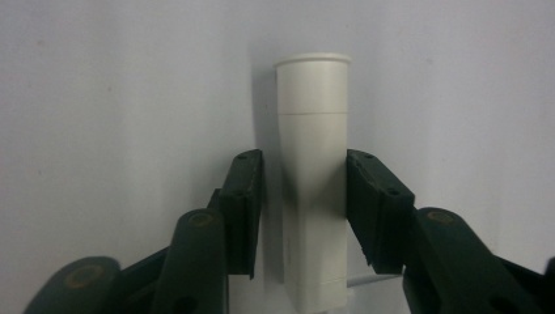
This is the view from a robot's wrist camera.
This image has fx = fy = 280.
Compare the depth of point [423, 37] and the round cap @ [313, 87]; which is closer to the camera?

the round cap @ [313, 87]

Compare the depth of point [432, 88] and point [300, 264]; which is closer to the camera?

point [300, 264]

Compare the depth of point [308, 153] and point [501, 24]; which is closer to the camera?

point [308, 153]

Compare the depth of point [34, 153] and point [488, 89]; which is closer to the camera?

point [34, 153]

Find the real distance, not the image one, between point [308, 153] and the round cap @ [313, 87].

approx. 2.0 centimetres

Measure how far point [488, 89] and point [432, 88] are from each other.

approx. 3.3 centimetres

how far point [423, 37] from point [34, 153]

approx. 15.2 centimetres

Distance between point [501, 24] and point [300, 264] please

approx. 14.5 centimetres

